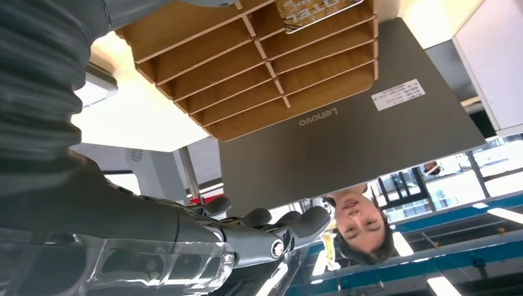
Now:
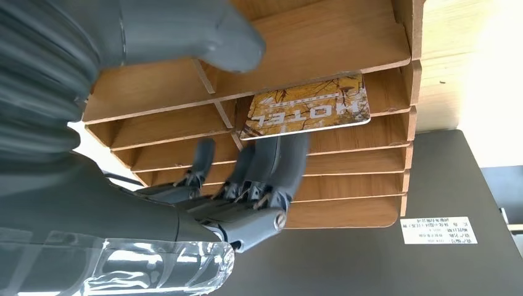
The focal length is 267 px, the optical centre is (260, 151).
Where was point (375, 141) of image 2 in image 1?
[353, 20]
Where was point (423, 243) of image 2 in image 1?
[390, 106]
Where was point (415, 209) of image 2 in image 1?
[380, 84]
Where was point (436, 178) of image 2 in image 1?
[390, 58]
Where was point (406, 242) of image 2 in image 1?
[379, 109]
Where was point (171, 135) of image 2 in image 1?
[206, 55]
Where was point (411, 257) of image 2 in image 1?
[384, 117]
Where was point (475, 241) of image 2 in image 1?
[423, 92]
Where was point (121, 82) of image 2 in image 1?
[156, 22]
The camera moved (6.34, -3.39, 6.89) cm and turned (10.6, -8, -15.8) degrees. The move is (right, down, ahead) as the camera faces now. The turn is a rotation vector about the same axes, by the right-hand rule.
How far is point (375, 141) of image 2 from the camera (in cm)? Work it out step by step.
Same point in image 1: (353, 20)
Lens distortion: small
Corrected for the turn = (353, 20) rotated by (-10.6, 8, 15.8) degrees = (416, 104)
Parallax in x = 416 - 375 = 41 px
Pixels from centre = 416 - 260 = 156 px
Depth = (focal length * move right - pixels from centre * move ahead) / parallax = (267 * 6.34 - 156 * 6.89) / 41 = (1692.78 - 1074.84) / 41 = 617.94 / 41 = 15.1 cm
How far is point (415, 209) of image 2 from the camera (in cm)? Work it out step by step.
Same point in image 1: (380, 84)
Lens distortion: small
Corrected for the turn = (380, 84) rotated by (-10.6, 8, 15.8) degrees = (433, 173)
Parallax in y = 173 - 209 = -36 px
Pixels from centre = 173 - 151 = 22 px
Depth = (focal length * move down - pixels from centre * move ahead) / parallax = (267 * (-3.39) - 22 * 6.89) / (-36) = (-905.13 - 151.58) / (-36) = -1056.71 / (-36) = 29.4 cm
